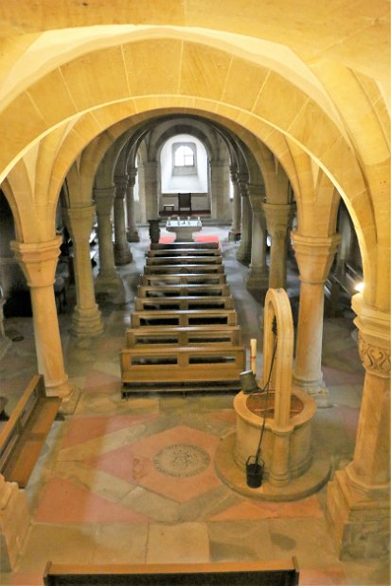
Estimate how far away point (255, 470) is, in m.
5.914
